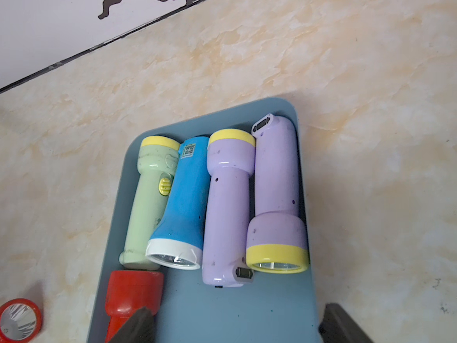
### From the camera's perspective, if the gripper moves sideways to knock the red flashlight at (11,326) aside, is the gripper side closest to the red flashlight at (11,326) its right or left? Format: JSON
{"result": "left"}

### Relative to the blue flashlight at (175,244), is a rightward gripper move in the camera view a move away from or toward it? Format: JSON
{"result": "away from"}

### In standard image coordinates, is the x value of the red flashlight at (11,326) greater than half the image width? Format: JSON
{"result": "no"}

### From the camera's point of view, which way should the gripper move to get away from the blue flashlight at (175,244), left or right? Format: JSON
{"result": "right"}

